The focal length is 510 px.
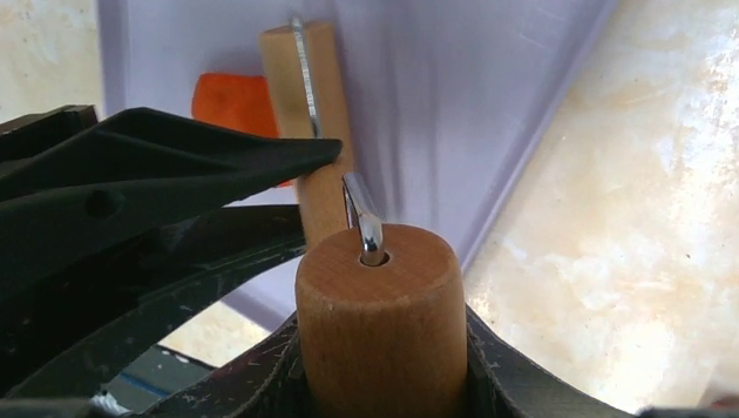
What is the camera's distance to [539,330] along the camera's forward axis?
0.251m

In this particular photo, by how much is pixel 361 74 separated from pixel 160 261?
115 millimetres

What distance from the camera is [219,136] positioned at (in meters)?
0.183

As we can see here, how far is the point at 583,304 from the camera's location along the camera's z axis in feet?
0.762

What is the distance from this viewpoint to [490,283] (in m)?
0.251

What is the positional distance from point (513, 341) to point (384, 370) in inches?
7.57

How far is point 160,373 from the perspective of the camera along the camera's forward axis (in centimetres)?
46.6

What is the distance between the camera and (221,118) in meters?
0.262

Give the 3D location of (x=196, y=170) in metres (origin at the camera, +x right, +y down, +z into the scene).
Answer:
(-0.056, -0.012, 0.168)

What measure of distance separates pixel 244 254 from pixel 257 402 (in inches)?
4.25

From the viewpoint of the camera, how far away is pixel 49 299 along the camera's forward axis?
5.95 inches

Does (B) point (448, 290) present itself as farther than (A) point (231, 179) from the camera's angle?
No

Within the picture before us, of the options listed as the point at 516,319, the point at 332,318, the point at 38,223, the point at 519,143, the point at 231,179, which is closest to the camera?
the point at 332,318

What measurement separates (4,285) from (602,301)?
0.726 feet

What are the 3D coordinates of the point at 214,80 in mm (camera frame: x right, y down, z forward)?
(-76, -63, 258)

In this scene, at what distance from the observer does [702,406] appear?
22.8cm

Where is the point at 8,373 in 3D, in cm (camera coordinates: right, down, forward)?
(-9.5, 4.4, 13.7)

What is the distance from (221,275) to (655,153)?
16.5 centimetres

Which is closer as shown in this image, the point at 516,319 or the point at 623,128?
the point at 623,128

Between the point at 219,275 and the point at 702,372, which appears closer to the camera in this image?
the point at 219,275

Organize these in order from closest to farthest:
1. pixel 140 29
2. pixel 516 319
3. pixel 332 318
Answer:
pixel 332 318
pixel 516 319
pixel 140 29

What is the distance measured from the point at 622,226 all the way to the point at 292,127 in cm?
14.1

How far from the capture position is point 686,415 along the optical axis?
0.032m
